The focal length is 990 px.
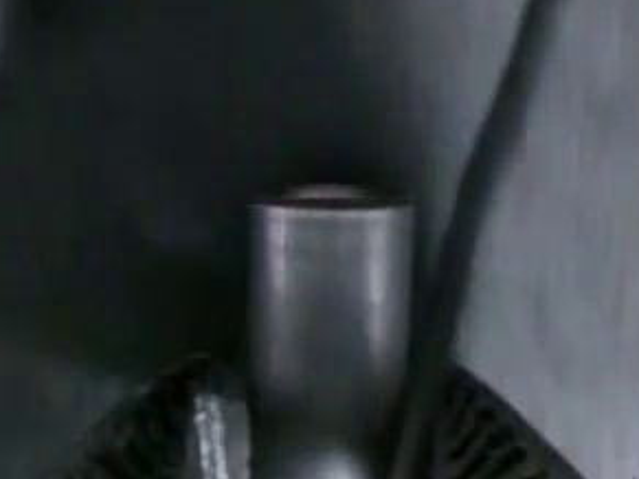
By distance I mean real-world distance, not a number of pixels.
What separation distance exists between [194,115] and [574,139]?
0.161 feet

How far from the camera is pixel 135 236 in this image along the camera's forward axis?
136 mm

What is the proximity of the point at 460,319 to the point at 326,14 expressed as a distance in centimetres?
4.4

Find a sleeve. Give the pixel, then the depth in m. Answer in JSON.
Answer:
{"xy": [330, 313], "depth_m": 0.109}

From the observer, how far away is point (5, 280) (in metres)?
0.139

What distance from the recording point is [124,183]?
0.438 feet

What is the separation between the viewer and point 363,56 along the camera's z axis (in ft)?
0.411

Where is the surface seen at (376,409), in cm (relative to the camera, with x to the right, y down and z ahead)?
(0.7, 1.9, 11.4)

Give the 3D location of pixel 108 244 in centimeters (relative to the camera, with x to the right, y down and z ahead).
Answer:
(-2.9, 0.1, 13.6)

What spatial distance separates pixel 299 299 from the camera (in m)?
0.109

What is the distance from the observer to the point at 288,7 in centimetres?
12.4

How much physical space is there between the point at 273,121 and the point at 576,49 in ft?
0.129

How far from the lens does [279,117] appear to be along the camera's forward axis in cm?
12.9

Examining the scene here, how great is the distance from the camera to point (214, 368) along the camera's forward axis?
0.417 feet

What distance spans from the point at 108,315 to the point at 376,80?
50mm
